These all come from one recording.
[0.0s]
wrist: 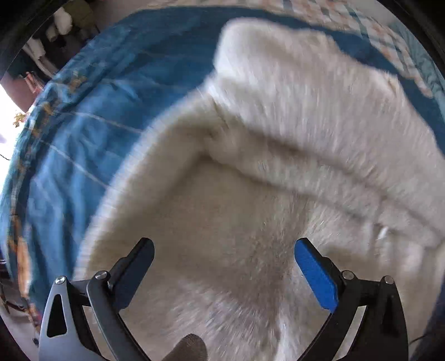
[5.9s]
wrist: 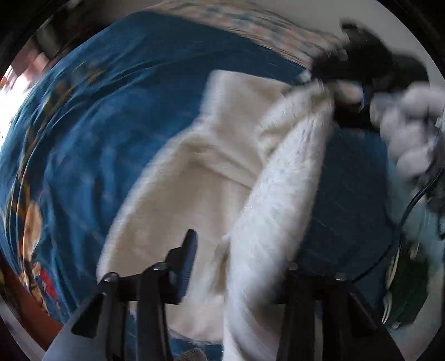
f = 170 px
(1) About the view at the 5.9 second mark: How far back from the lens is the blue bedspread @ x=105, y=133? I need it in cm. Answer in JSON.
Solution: {"answer_cm": 23.7}
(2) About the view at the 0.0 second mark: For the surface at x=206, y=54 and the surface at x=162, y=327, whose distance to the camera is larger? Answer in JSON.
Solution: {"answer": "surface at x=206, y=54"}
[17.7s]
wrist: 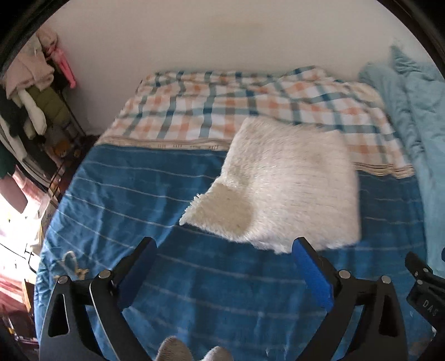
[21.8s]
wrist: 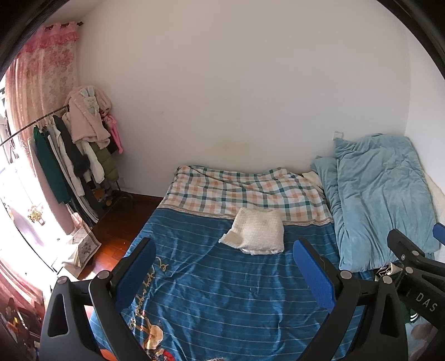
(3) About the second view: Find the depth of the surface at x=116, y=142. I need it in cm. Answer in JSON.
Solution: {"answer_cm": 24.0}
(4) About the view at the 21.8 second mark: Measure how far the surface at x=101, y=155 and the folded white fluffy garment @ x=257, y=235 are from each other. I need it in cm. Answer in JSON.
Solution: {"answer_cm": 123.5}
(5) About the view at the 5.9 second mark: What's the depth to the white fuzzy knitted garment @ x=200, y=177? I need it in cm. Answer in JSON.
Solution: {"answer_cm": 25.7}
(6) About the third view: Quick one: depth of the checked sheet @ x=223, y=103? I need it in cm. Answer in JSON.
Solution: {"answer_cm": 47.0}
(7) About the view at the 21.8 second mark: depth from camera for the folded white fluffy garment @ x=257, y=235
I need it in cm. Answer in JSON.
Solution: {"answer_cm": 72.8}
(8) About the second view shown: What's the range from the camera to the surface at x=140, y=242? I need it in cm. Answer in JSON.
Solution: {"answer_cm": 21.1}
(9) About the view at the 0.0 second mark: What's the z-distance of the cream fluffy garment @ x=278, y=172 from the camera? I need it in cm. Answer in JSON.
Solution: {"answer_cm": 12.9}
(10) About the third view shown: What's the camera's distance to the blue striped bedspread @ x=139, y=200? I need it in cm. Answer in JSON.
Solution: {"answer_cm": 32.3}
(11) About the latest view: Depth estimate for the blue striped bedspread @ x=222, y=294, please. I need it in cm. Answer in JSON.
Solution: {"answer_cm": 57.4}
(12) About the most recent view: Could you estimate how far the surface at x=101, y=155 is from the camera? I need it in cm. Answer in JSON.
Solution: {"answer_cm": 105.3}
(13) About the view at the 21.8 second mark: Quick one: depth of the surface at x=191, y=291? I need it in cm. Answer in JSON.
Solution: {"answer_cm": 59.1}
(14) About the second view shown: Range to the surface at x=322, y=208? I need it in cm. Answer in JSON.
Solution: {"answer_cm": 28.7}
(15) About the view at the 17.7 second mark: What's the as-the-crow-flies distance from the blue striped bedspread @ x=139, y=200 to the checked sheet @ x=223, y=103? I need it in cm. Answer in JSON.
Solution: {"answer_cm": 36.5}
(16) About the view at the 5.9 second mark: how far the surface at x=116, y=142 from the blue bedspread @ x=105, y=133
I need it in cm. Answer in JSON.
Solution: {"answer_cm": 3.5}
